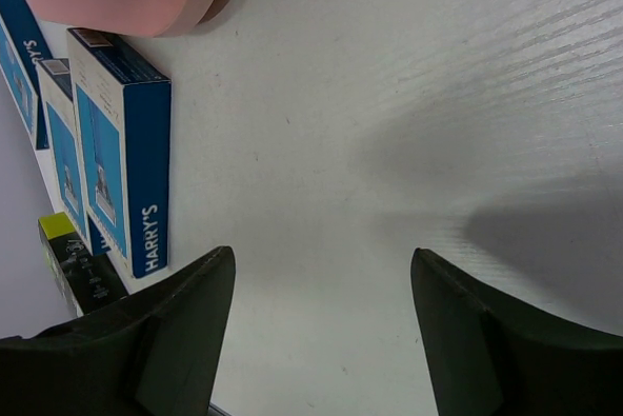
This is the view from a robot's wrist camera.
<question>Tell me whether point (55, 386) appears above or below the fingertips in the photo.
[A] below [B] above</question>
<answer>A</answer>
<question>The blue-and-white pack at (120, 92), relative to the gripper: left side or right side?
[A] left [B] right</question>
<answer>A</answer>
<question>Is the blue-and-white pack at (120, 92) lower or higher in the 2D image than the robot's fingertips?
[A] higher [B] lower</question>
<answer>A</answer>
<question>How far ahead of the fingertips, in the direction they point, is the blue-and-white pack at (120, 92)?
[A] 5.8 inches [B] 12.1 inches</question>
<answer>A</answer>
